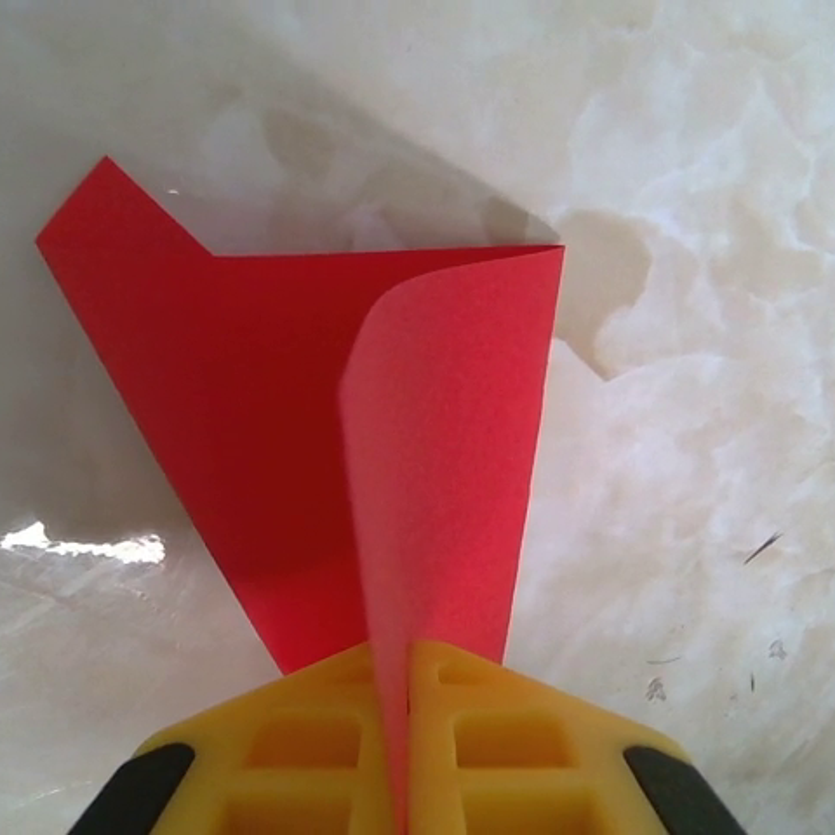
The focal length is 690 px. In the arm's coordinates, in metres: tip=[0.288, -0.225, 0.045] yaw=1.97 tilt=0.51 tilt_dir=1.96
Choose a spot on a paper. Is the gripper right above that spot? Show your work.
Paper: pixel (336, 407)
Spot straight below the gripper: (335, 570)
Error right in the picture ~ 0.003 m
Error up in the picture ~ 0.028 m
Picture right, in the arm's axes = (cos(yaw), sin(yaw)) = (cos(1.97), sin(1.97)) = (-0.389, 0.921)
Picture up, in the arm's axes = (-sin(yaw), cos(yaw)) = (-0.921, -0.389)
Move = error right * picture right + error up * picture up = 0.003 * (-0.389, 0.921) + 0.028 * (-0.921, -0.389) = (-0.027, -0.008) m
New position = tip + move = (0.288, -0.225) + (-0.027, -0.008) = (0.261, -0.233) m
Length of the move = sqrt((-0.027)**2 + (-0.008)**2) = 0.028 m
Lined up (within 0.02 m)? 0.028 >= 0.02, so no
